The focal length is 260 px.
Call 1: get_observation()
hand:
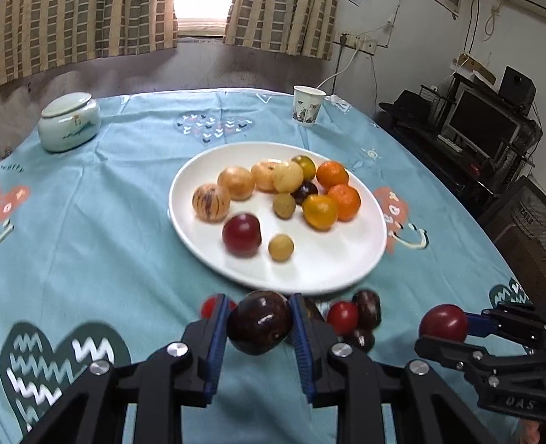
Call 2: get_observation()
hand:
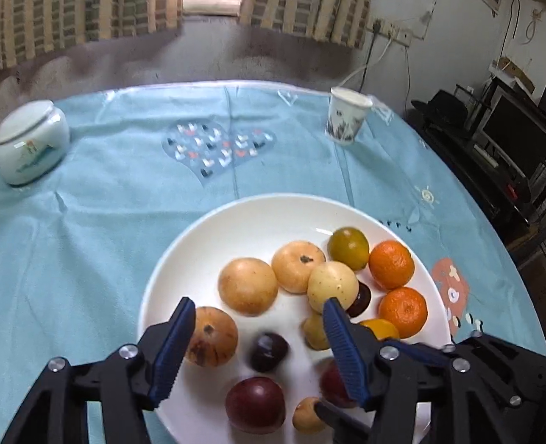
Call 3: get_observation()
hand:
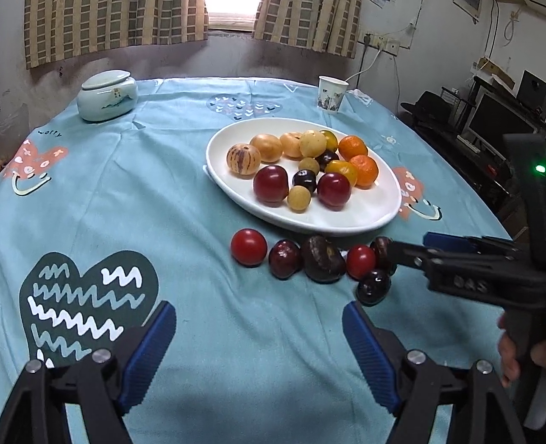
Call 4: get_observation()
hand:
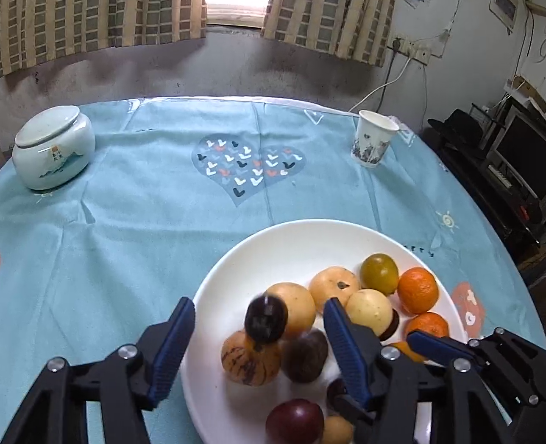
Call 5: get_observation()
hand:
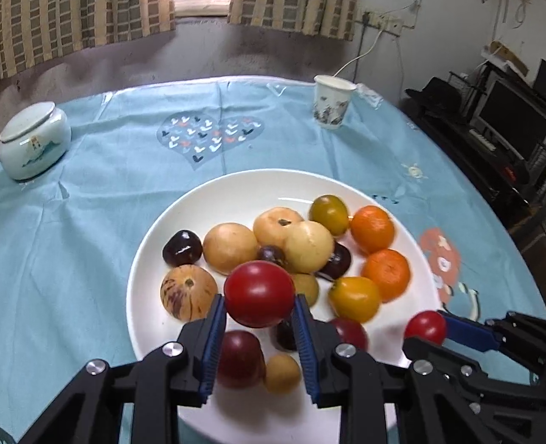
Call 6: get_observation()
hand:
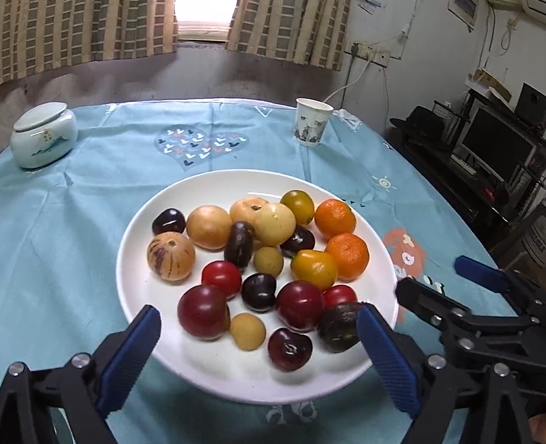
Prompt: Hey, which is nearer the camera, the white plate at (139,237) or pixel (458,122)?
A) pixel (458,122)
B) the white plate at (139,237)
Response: B) the white plate at (139,237)

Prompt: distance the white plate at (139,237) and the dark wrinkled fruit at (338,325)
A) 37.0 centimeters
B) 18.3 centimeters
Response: B) 18.3 centimeters

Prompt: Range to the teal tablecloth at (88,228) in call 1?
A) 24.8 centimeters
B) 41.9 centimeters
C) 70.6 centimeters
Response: A) 24.8 centimeters

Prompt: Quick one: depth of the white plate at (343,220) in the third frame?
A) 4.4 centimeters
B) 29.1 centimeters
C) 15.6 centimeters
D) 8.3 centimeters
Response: B) 29.1 centimeters

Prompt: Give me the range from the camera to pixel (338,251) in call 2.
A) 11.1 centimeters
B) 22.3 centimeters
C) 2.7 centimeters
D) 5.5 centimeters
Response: B) 22.3 centimeters

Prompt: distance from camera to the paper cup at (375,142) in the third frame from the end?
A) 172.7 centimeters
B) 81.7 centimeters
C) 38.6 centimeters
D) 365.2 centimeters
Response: C) 38.6 centimeters

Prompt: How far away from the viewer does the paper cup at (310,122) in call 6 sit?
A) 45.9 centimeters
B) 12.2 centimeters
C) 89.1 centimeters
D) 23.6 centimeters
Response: A) 45.9 centimeters

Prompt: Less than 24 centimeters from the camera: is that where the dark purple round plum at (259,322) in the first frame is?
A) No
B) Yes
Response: B) Yes

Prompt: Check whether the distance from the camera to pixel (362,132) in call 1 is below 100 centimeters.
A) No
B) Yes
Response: B) Yes

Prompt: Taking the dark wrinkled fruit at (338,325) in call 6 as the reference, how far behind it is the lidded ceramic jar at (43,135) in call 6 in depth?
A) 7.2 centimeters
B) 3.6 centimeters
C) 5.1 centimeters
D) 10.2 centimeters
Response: D) 10.2 centimeters

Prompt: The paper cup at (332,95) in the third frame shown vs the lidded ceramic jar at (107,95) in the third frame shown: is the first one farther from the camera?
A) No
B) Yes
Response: B) Yes

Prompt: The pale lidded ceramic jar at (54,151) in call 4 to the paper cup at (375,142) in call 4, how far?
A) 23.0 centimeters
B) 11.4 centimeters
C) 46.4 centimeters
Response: C) 46.4 centimeters

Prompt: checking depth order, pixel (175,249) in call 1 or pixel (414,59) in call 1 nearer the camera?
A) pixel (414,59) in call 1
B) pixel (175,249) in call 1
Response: B) pixel (175,249) in call 1

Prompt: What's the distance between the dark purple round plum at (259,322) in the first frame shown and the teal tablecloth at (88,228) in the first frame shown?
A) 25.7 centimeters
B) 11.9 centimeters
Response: A) 25.7 centimeters

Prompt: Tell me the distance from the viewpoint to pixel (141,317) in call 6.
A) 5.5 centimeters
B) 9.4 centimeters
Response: B) 9.4 centimeters

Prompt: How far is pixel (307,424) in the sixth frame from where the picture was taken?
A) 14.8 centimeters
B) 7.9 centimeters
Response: A) 14.8 centimeters

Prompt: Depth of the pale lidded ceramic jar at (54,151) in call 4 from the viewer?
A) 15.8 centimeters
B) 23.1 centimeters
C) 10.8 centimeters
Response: B) 23.1 centimeters

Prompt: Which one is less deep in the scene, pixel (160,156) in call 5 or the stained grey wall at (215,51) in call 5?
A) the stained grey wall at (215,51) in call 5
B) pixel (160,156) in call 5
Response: B) pixel (160,156) in call 5

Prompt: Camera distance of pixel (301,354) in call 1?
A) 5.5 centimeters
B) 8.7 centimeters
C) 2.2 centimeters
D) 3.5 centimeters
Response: B) 8.7 centimeters

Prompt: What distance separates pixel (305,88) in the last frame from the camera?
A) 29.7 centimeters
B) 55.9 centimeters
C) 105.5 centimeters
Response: C) 105.5 centimeters

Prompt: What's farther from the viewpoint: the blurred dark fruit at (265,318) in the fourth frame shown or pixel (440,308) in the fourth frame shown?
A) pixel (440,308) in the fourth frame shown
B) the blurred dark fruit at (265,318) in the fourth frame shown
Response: A) pixel (440,308) in the fourth frame shown

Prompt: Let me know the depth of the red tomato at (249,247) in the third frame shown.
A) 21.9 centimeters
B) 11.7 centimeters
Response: A) 21.9 centimeters

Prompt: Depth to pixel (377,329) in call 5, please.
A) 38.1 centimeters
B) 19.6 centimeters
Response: B) 19.6 centimeters

